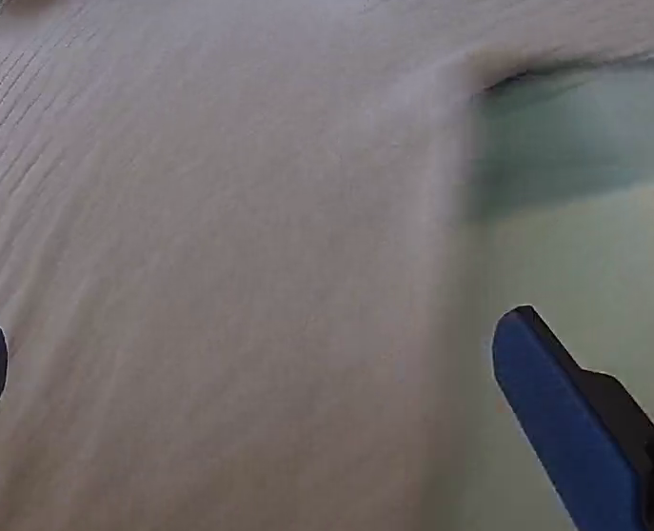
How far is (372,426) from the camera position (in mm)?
144

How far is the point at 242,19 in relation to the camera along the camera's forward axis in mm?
305

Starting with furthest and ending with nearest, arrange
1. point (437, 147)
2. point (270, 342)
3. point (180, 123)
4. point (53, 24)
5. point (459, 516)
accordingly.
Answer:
point (53, 24) → point (180, 123) → point (437, 147) → point (270, 342) → point (459, 516)

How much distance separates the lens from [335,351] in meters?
0.162

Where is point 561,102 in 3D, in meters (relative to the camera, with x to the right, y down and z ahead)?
(0.100, -0.064, 0.226)

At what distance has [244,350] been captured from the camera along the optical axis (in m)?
0.166

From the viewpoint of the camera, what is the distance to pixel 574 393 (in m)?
0.087

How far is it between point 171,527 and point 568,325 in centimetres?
12.0

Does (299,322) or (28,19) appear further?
(28,19)

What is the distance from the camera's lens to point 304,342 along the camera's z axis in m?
0.165

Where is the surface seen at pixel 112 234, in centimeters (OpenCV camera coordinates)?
(-7.7, -1.0, 20.3)

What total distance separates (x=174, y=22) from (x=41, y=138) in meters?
0.116

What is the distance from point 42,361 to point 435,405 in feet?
0.388

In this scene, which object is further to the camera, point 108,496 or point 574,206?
point 574,206

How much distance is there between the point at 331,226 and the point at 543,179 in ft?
0.259

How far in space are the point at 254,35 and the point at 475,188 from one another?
155 millimetres

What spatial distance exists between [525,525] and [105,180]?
19.6 centimetres

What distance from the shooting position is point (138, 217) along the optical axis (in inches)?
8.21

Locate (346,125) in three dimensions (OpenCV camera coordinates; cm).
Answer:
(0.8, -5.4, 22.5)

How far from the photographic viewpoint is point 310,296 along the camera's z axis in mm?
175

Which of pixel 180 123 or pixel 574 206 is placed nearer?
pixel 574 206

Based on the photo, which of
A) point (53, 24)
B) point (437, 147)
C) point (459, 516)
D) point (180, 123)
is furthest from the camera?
point (53, 24)

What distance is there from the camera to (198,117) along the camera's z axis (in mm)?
246
